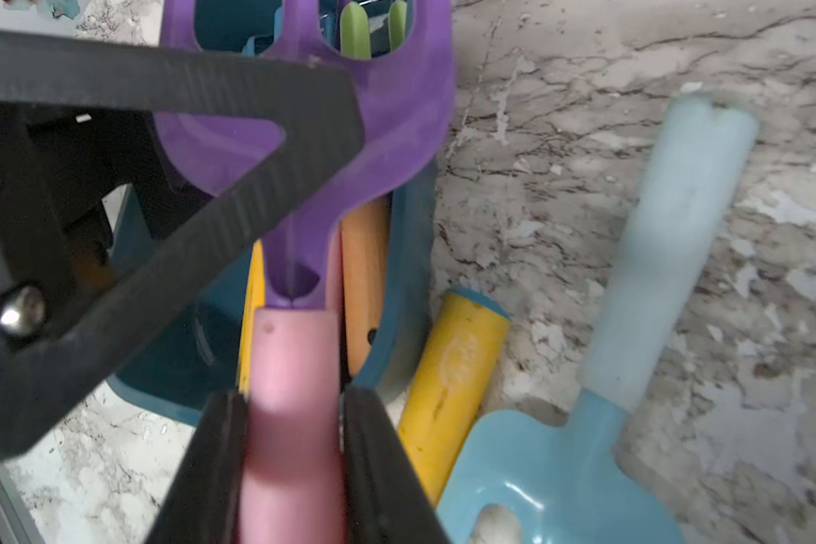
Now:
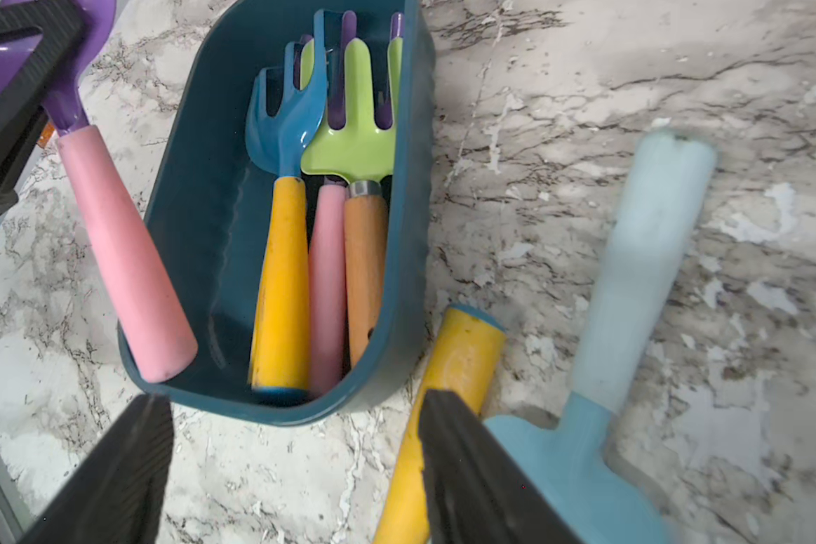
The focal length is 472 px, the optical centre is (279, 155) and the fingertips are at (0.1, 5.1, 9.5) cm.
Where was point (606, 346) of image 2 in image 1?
[623, 339]
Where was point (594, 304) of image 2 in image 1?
[611, 291]
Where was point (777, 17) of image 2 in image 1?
out of view
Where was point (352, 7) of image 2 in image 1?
out of view
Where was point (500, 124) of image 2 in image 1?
[509, 89]
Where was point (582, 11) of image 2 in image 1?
out of view
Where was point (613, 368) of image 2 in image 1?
[631, 364]
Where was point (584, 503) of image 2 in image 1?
[591, 507]
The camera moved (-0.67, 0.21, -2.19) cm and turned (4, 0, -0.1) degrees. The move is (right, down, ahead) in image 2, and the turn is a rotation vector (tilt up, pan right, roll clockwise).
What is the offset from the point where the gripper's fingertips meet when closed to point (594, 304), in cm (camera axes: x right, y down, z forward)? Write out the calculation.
In image 1: (611, 291)
Lens distortion: small, but non-square pixels can throw off triangulation
Depth ≈ 17.7 cm
Right of the camera ≈ 11.8 cm
Down from the camera ≈ 5.2 cm
Offset = (right, down, depth) - fingertips = (11.8, 5.2, 17.7) - (0.1, 5.1, 9.5) = (11.7, 0.1, 8.2) cm
Between the fingers? no
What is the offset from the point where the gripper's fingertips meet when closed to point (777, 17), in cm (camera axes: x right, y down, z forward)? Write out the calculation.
In image 1: out of view, so can't triangulate
Depth ≈ 19.9 cm
Right of the camera ≈ 21.0 cm
Down from the camera ≈ -5.4 cm
Offset = (right, down, depth) - fingertips = (21.0, -5.4, 19.9) - (0.1, 5.1, 9.5) = (20.9, -10.5, 10.4) cm
Between the fingers? no
